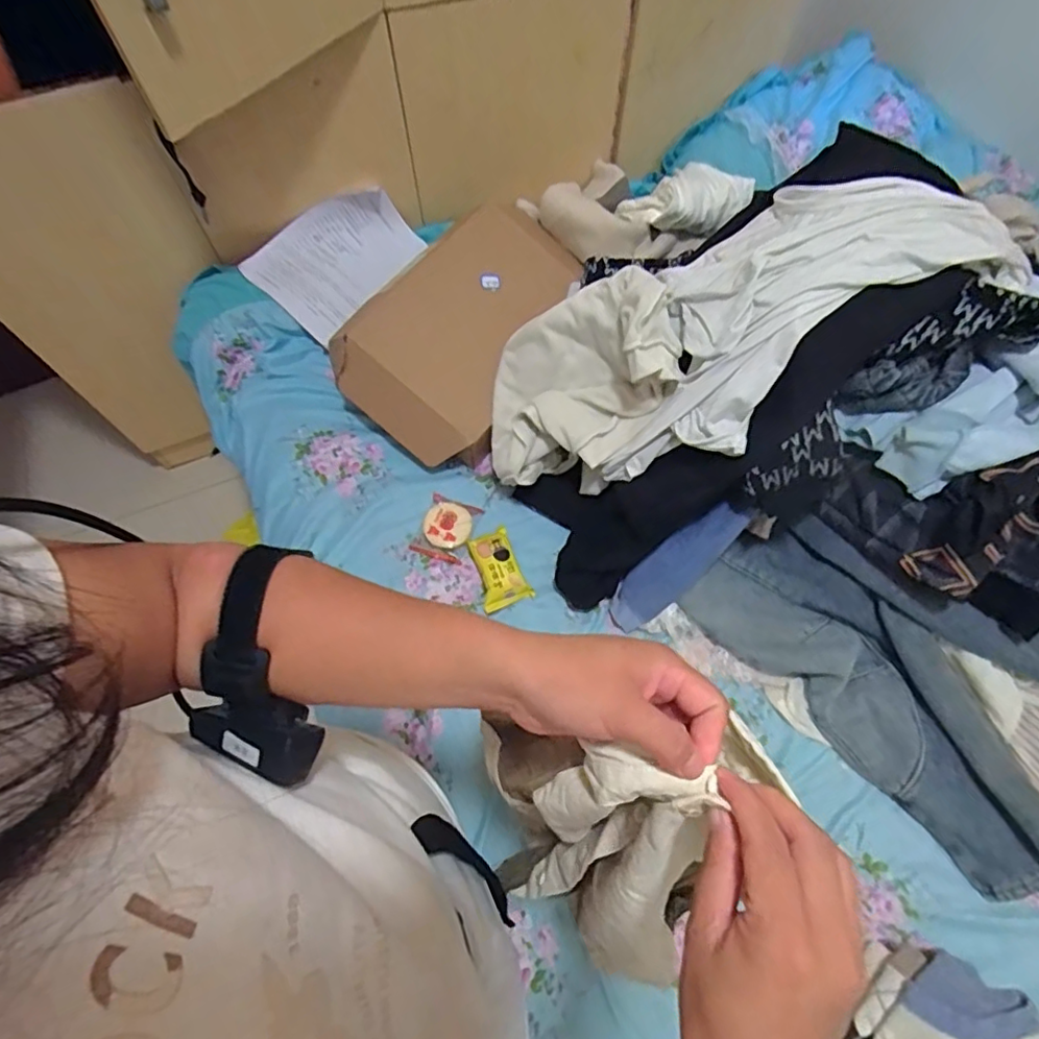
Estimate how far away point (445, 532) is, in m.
0.949
